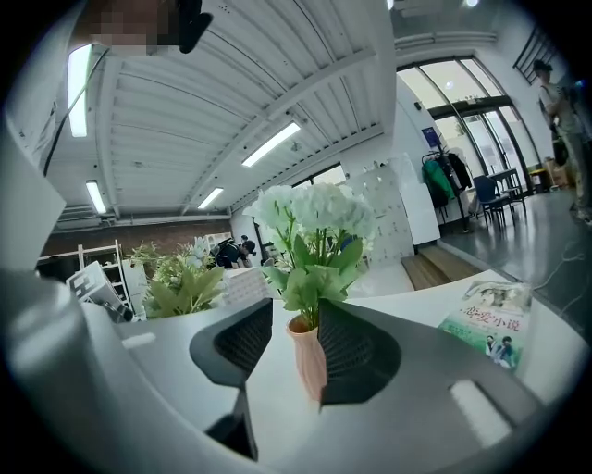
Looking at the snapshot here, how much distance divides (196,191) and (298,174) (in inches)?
108.78

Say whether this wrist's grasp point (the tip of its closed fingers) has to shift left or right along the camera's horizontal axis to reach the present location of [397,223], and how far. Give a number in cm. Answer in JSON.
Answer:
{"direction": "right", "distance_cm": 188.9}

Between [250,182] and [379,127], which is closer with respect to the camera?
[379,127]

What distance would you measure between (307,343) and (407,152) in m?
3.658

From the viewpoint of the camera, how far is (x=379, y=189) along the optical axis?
7.991 ft

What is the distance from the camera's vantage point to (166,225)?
3.449 meters

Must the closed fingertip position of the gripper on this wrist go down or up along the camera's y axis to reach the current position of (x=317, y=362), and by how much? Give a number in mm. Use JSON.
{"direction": "down", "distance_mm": 105}

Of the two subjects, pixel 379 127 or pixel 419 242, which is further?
pixel 379 127

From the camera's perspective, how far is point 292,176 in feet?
12.670

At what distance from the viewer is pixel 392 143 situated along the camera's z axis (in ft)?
8.071

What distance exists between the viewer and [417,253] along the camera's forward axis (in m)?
2.101

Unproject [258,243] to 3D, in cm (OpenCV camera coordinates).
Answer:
(-120.3, 34.2, 427.2)

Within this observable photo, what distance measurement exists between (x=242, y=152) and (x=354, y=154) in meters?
2.521

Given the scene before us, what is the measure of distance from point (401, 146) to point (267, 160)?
3046 millimetres

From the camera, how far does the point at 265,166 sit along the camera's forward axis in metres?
3.274

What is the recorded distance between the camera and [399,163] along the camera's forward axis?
2.322 m

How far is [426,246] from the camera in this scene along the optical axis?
1.990 metres

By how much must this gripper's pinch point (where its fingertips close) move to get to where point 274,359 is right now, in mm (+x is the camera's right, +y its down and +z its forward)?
(-41, 215, 126)

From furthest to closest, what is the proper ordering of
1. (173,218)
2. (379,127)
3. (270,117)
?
(173,218) → (379,127) → (270,117)

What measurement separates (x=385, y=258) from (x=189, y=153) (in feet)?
13.642

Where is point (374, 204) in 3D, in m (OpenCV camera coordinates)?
(1.508, -0.547, 2.523)

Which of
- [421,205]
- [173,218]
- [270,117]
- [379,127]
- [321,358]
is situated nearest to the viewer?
[321,358]

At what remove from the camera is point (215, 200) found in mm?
4052

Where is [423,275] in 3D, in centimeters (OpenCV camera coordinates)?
(161.2, 55.6, 139.6)

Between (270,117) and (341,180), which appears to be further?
(341,180)

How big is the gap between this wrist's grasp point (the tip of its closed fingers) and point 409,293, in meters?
0.401

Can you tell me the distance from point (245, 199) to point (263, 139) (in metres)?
2.510
